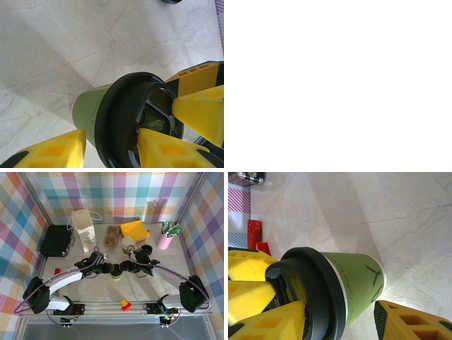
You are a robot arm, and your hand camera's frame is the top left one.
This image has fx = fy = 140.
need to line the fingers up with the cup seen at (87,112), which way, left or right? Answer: Left
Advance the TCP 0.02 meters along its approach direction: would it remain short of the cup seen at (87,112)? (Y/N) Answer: Y
